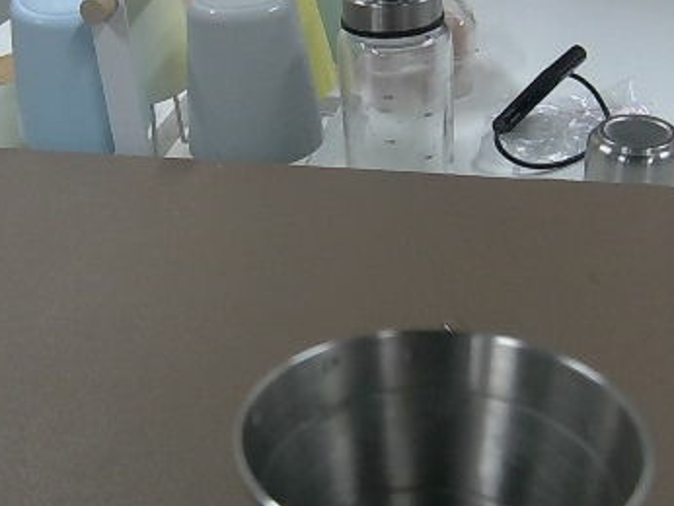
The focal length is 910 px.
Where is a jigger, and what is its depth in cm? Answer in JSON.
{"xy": [443, 477], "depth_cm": 21.1}
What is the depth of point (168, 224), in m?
0.389
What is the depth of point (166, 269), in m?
0.362
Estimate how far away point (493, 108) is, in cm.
69.3
